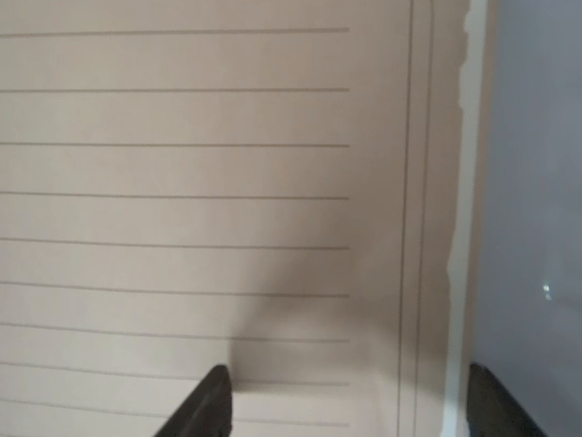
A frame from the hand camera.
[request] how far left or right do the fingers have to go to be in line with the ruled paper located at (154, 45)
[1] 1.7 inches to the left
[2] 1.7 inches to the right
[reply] [1] 1.7 inches to the left
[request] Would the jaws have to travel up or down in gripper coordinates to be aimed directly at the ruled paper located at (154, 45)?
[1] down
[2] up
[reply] [2] up
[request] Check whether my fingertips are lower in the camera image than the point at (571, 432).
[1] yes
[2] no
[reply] [2] no
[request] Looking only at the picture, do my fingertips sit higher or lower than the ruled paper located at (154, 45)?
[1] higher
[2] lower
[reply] [2] lower
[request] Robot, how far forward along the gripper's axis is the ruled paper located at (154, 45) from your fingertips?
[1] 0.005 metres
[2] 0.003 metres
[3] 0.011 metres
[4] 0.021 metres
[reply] [4] 0.021 metres
